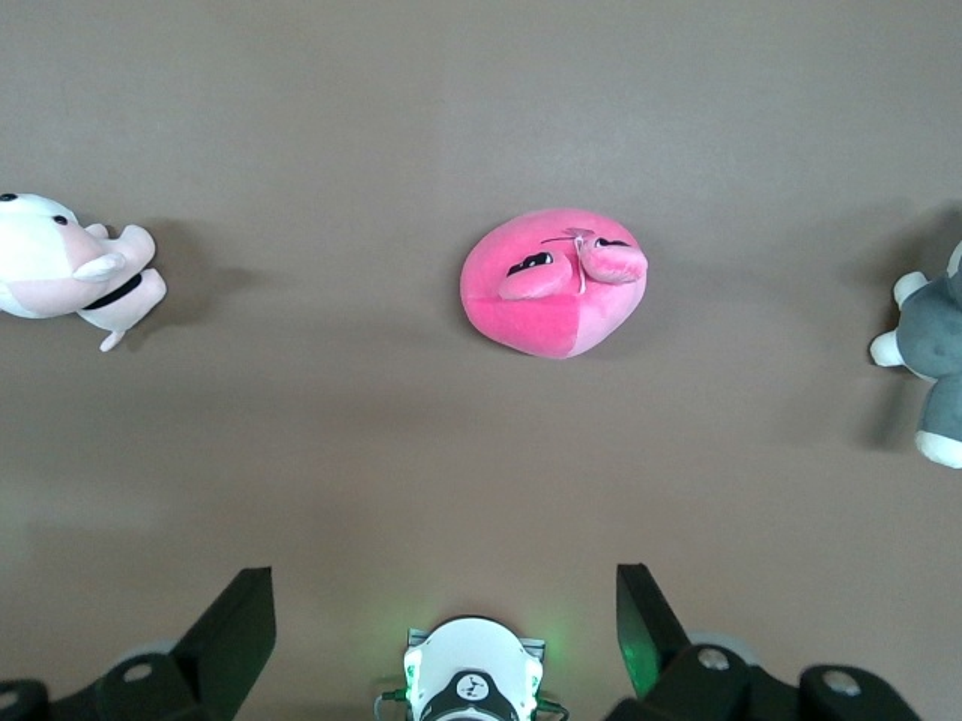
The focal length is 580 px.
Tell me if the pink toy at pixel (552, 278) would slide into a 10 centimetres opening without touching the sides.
no
